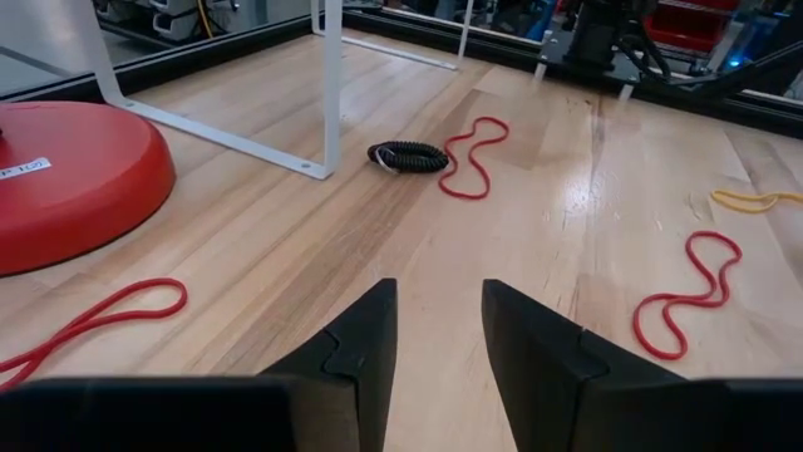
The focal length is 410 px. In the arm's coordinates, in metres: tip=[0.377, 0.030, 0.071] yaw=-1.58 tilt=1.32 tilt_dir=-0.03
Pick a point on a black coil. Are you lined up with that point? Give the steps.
Black coil: pixel (405, 156)
Going straight down, the gripper lands at: (410, 444)
Offset right in the picture ≈ -0.006 m
Offset up in the picture ≈ 0.203 m
Picture right, in the arm's axes = (cos(yaw), sin(yaw)) = (cos(-1.58), sin(-1.58)) = (-0.009, -1.000)
Picture up, in the arm's axes = (-sin(yaw), cos(yaw)) = (1.000, -0.009)
Move = offset right × picture right + offset up × picture up = -0.006 × (-0.009, -1.000) + 0.203 × (1.000, -0.009) = (0.203, 0.004) m
New position = tip + move = (0.377, 0.030) + (0.203, 0.004) = (0.580, 0.034) m
Length of the move = √(0.203² + 0.004²) = 0.203 m
Lined up (within 0.02 m)? 0.203 ≥ 0.02, so no
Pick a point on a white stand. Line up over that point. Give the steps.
White stand: pixel (310, 168)
Going straight down, the gripper lands at: (410, 444)
Offset right in the picture ≈ -0.073 m
Offset up in the picture ≈ 0.181 m
Picture right, in the arm's axes = (cos(yaw), sin(yaw)) = (cos(-1.58), sin(-1.58)) = (-0.009, -1.000)
Picture up, in the arm's axes = (-sin(yaw), cos(yaw)) = (1.000, -0.009)
Move = offset right × picture right + offset up × picture up = -0.073 × (-0.009, -1.000) + 0.181 × (1.000, -0.009) = (0.182, 0.071) m
New position = tip + move = (0.377, 0.030) + (0.182, 0.071) = (0.559, 0.101) m
Length of the move = √(0.182² + 0.071²) = 0.195 m
Lined up before the move (within 0.02 m)? 0.195 ≥ 0.02, so no
